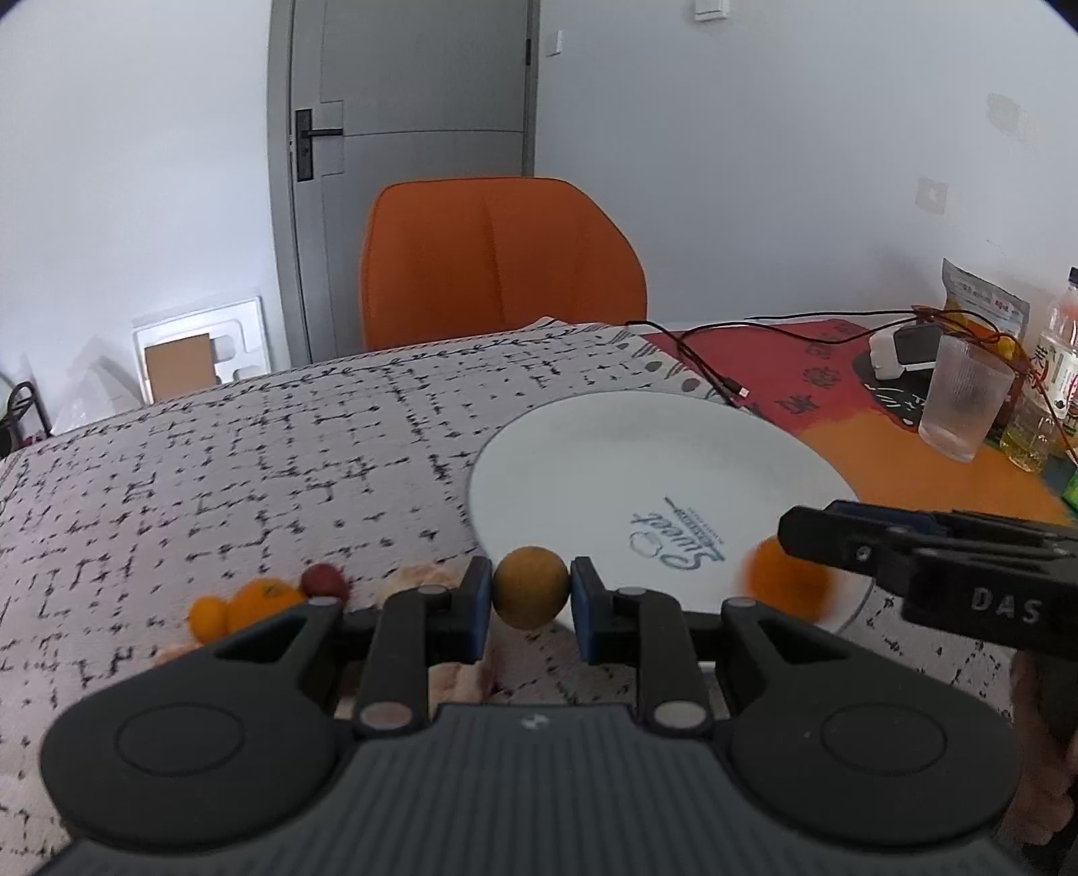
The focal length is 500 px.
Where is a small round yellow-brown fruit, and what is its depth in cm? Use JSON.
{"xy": [531, 588], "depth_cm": 13.2}
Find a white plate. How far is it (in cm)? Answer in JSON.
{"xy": [606, 459], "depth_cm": 30.0}
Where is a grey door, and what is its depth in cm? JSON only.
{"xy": [411, 88], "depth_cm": 125.0}
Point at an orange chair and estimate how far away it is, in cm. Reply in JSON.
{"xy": [502, 256], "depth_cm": 75.6}
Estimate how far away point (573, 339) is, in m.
0.50
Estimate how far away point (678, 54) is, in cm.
85.1
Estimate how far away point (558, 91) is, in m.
1.30
